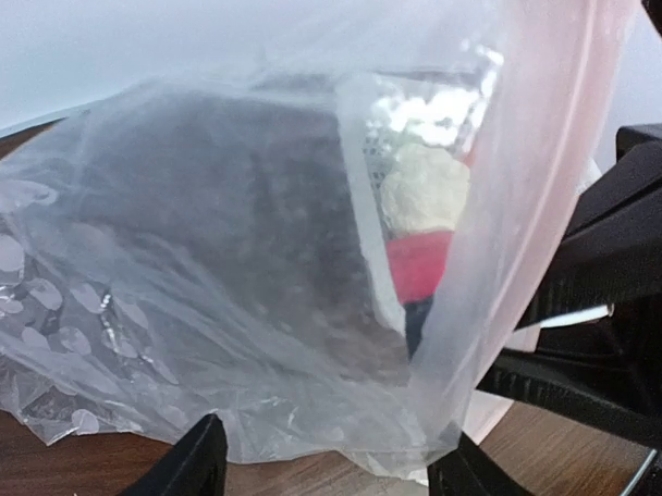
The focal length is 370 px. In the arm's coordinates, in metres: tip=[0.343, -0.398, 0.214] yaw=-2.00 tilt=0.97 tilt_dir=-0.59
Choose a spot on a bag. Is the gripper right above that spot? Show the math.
Bag: at (237, 279)
Spot straight below the gripper: (269, 437)
Error right in the picture ≈ -0.036 m
Error up in the picture ≈ 0.135 m
Picture right, in the arm's axes = (cos(yaw), sin(yaw)) = (cos(-2.00), sin(-2.00)) = (-0.416, -0.909)
Picture up, in the arm's axes = (-sin(yaw), cos(yaw)) = (0.909, -0.416)
Move = error right × picture right + error up × picture up = -0.036 × (-0.416, -0.909) + 0.135 × (0.909, -0.416) = (0.138, -0.023) m
Goal = tip + move = (0.343, -0.398) + (0.138, -0.023) = (0.481, -0.421) m
Distance to move = √(0.138² + (-0.023)²) = 0.140 m
Lined up (within 0.02 m)? 0.140 ≥ 0.02, so no
